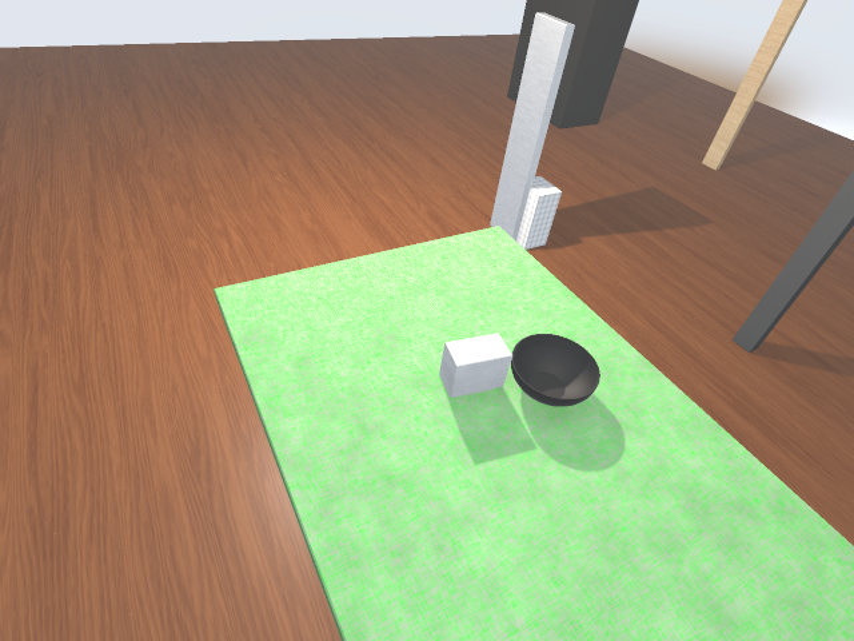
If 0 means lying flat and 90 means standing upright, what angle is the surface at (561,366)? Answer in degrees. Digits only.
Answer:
37
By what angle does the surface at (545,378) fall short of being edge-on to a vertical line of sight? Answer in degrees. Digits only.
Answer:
89
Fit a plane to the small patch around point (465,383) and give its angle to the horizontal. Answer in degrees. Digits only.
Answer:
90
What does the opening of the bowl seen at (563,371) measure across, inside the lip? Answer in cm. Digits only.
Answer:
14
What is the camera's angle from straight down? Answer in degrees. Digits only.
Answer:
48
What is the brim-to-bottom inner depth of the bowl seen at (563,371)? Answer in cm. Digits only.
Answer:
5
